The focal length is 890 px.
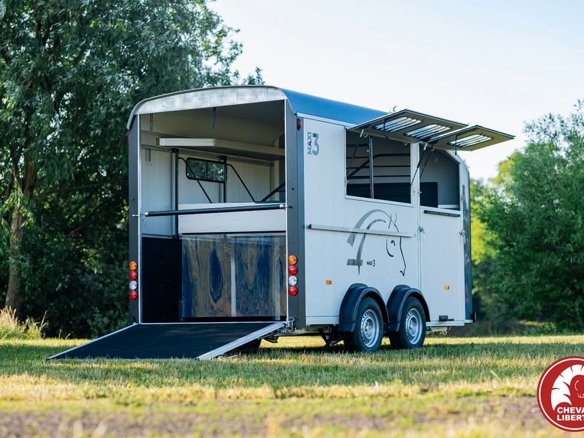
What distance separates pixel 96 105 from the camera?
56.6 feet

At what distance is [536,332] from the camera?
25.0m

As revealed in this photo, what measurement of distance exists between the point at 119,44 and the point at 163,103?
7.23m

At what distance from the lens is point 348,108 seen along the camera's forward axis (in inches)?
430

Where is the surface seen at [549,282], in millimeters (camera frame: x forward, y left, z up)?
(25659, -7416, -1825)

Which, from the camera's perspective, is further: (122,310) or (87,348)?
(122,310)

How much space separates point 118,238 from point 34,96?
476cm

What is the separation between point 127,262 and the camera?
20.3m

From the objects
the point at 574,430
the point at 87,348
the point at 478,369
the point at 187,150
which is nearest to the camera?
the point at 574,430

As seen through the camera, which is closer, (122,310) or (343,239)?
(343,239)

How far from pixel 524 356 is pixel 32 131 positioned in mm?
10967

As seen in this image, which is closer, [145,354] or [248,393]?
[248,393]

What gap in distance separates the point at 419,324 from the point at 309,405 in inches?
265

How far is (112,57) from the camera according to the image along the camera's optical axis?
1744 centimetres

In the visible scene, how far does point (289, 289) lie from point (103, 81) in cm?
859

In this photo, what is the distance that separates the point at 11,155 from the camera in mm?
17545

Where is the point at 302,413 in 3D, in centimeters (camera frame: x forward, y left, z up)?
(514, -6, -113)

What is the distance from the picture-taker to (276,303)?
10.9m

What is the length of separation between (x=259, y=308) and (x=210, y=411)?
5747 millimetres

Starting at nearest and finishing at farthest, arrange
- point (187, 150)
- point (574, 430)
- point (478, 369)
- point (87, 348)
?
point (574, 430)
point (478, 369)
point (87, 348)
point (187, 150)

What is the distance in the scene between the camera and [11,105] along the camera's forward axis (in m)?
16.0

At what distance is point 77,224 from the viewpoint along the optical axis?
2047cm

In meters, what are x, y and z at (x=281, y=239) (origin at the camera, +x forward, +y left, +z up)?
(10.84, 0.13, -0.25)
